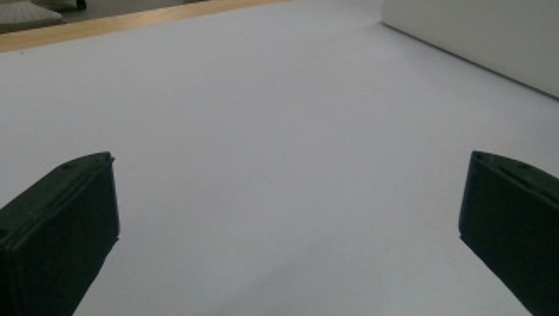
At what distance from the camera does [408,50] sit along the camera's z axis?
40.9cm

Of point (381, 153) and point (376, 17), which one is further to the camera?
point (376, 17)

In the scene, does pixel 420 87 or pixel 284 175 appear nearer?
pixel 284 175

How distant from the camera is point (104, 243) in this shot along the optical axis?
81 millimetres

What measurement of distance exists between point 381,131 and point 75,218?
0.25 m

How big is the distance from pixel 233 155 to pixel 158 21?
290mm

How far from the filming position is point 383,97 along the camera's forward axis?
0.33m

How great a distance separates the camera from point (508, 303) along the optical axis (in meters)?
0.19

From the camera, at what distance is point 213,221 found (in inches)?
7.95

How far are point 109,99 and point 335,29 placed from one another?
0.890 ft

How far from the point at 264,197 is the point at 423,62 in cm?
26.4

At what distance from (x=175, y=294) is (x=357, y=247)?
0.316 feet

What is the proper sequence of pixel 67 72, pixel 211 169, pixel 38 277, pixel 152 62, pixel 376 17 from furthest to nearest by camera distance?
pixel 376 17 > pixel 152 62 > pixel 67 72 > pixel 211 169 > pixel 38 277

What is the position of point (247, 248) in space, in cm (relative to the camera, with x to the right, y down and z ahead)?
(-1.7, 4.7, 19.2)

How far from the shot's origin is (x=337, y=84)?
13.16 inches

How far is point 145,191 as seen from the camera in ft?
0.69

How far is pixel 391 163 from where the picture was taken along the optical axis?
0.26m

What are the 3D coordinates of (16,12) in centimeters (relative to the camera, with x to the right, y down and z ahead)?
(-120.2, -66.3, 155.9)

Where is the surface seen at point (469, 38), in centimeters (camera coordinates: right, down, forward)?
(19.3, -12.3, 38.6)

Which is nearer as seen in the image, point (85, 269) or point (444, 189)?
point (85, 269)

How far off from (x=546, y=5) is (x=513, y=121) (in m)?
0.11

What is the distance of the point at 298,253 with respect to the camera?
194 millimetres

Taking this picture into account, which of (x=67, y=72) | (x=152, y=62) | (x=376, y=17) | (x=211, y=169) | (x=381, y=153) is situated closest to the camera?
(x=211, y=169)
